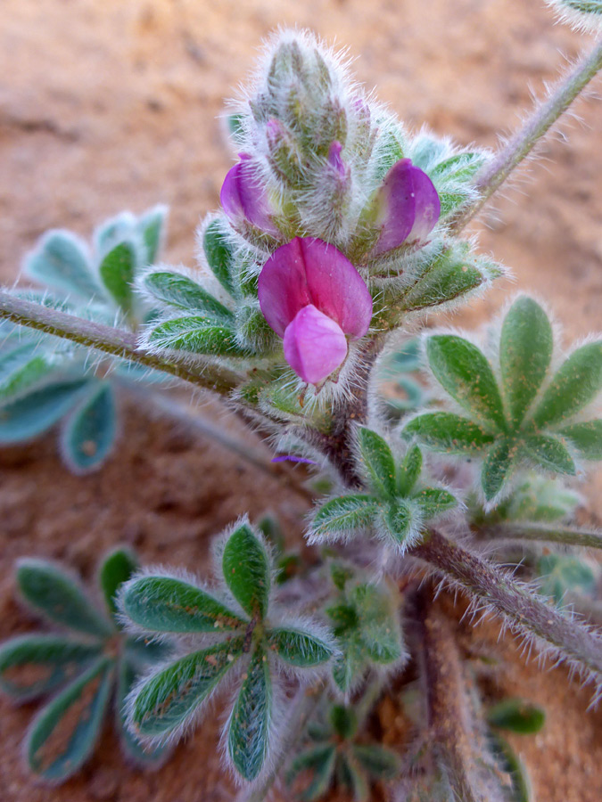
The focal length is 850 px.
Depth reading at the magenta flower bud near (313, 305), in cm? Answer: 7.7 cm.
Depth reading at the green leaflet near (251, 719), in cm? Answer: 8.7 cm.
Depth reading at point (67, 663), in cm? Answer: 11.7 cm.
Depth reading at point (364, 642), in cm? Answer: 9.1 cm.
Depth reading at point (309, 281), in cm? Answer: 7.6 cm.
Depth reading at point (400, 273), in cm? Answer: 8.2 cm.
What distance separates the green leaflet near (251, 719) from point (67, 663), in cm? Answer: 4.1 cm.
